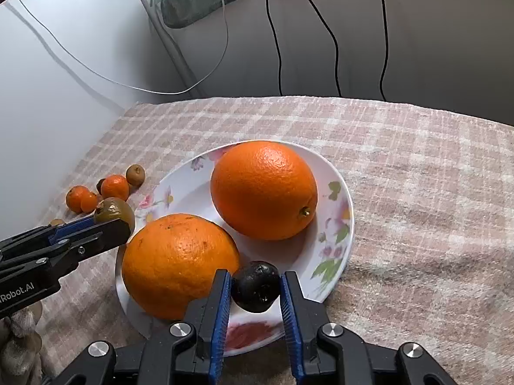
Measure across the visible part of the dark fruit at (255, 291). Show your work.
Physical span ≈ 2.5 cm
Edges: (254, 261), (257, 313)
Apparent span = √((257 − 254)² + (313 − 261)²) = 52 px
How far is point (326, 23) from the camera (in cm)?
32.8
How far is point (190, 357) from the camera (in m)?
0.07
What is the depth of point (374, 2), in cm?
25.9
